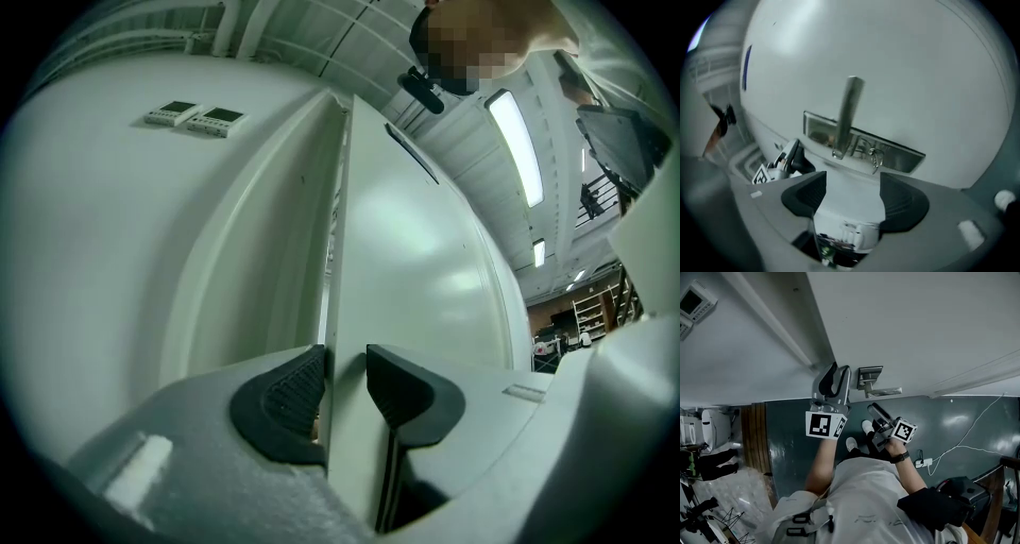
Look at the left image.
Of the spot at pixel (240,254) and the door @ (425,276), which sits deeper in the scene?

door @ (425,276)

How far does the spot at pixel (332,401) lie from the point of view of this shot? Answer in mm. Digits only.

83

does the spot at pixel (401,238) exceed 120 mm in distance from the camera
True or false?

True

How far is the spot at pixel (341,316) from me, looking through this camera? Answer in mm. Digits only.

103

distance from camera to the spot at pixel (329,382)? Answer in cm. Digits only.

9.0

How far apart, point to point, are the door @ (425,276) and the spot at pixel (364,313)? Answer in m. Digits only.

0.091

